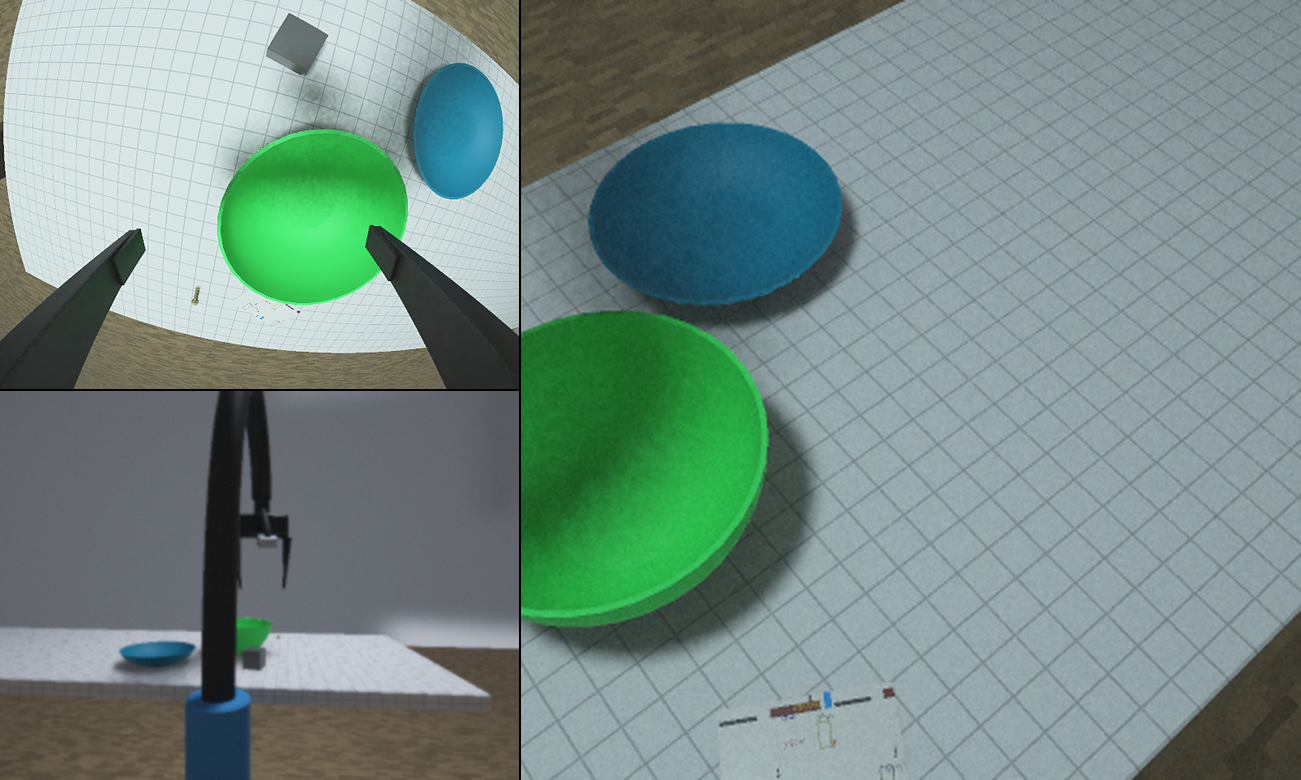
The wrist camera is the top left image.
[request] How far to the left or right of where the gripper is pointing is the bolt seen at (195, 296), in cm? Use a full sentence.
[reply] To line the gripper up with the bolt seen at (195, 296), it needs to move 8.0 centimetres to the left.
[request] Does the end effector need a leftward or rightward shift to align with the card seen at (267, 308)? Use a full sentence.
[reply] To grasp the card seen at (267, 308), the jaws have to slide right.
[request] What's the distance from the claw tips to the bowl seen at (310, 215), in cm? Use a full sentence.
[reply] The bowl seen at (310, 215) lies roughly 17.8 centimetres from the fingertips.
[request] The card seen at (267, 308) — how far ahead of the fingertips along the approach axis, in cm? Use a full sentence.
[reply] Depth-wise, along the approach, the card seen at (267, 308) lies in front of the fingers by 15.8 centimetres.
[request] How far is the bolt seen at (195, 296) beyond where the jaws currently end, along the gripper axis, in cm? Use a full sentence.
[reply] The approach-axis offset between the TCP and the bolt seen at (195, 296) is 15.3 centimetres.
